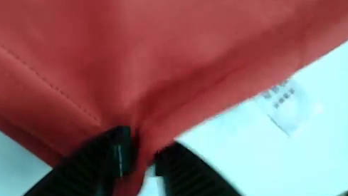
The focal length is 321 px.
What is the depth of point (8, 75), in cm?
11.5
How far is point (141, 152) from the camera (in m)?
0.126
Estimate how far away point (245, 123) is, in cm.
13.8
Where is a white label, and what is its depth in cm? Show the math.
Location: (285, 102)
Endpoints: (270, 119), (302, 88)
Apparent size = √((302 − 270)² + (119 − 88)²) = 45 px
Real size ≈ 1.8 cm
Distance from the camera = focal length × real size / apparent size = 321 × 1.8 / 45 = 12.8 cm
